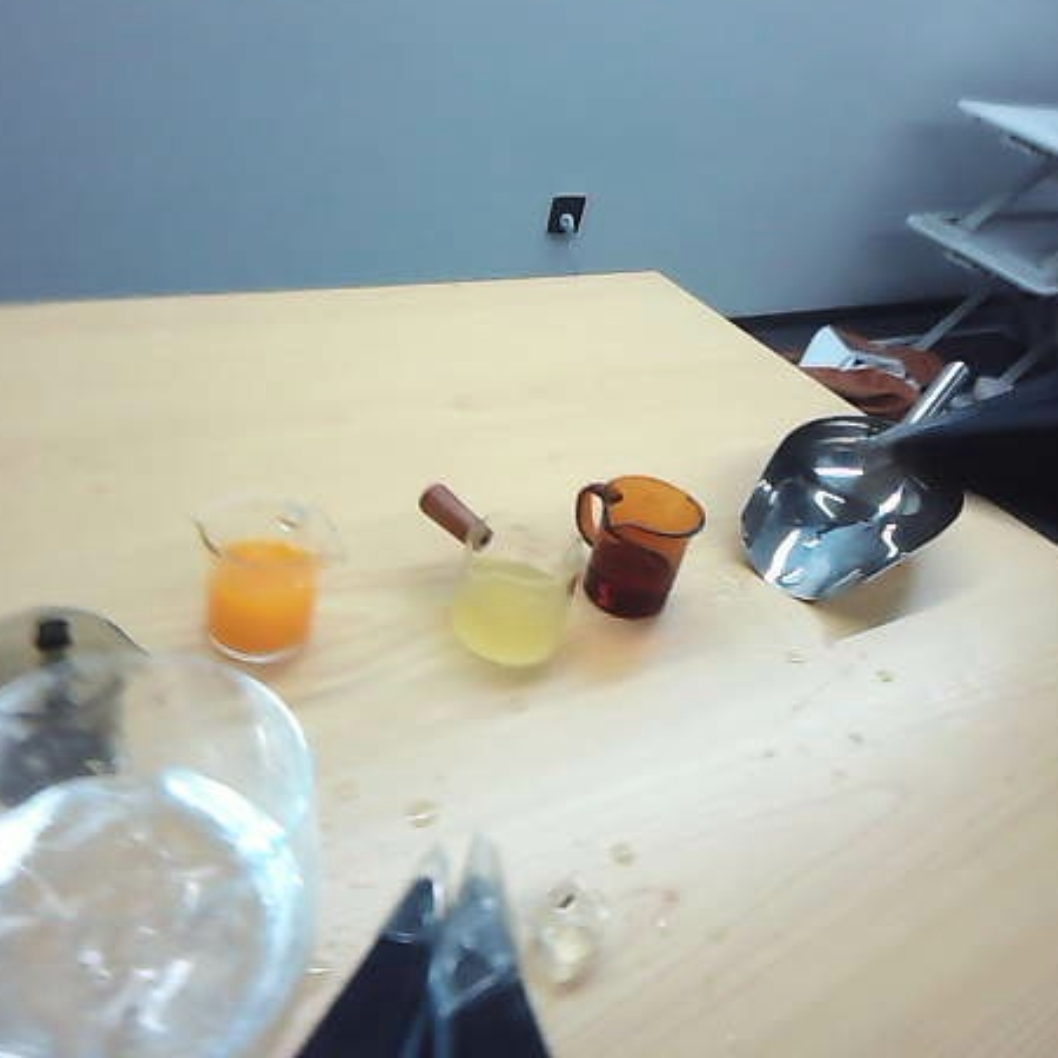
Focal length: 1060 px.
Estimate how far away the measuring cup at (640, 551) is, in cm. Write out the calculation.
Real size ≈ 8.0 cm
Edges: (640, 476), (640, 617)
Apparent size = 617 - 476 = 141 px
Distance from the camera = focal length * real size / apparent size = 1060 * 8.0 / 141 = 60.1 cm
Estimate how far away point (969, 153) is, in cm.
315.6
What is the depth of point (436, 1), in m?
1.967
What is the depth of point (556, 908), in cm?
42.9
